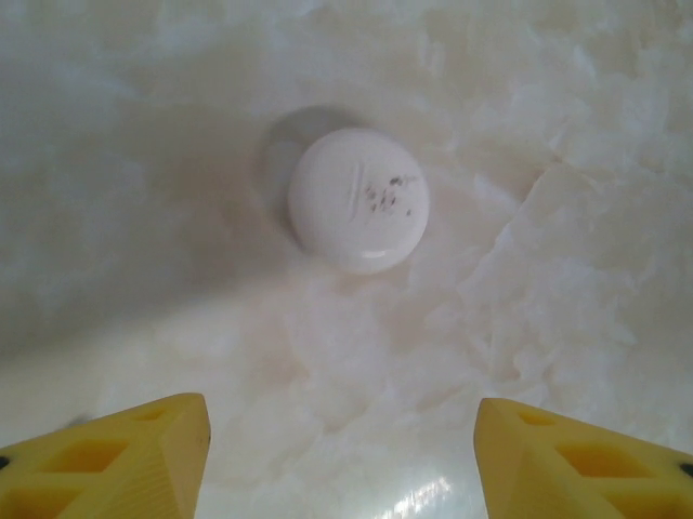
In the depth comparison of the spot at (172, 29) and the spot at (469, 187), the closer one is the spot at (172, 29).
In the depth comparison of the white round charging case near (358, 199) and the spot at (586, 36), the closer one is the white round charging case near (358, 199).
The camera's distance to the spot at (217, 175) comes out to 14.3 centimetres.
As far as I can tell, the spot at (274, 158) is 14.9 centimetres from the camera.
The distance from the camera to the spot at (269, 182) is 14.8 centimetres.
A straight line from the spot at (154, 269) to the white round charging case near (358, 199) would be 6.9 centimetres long.
